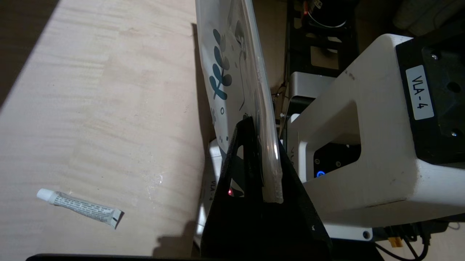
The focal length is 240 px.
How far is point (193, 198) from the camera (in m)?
0.248
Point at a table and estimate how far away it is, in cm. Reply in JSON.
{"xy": [109, 108], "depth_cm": 25.3}
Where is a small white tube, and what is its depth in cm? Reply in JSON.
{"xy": [81, 208], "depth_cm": 20.6}
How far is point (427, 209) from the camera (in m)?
0.170
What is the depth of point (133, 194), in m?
0.230
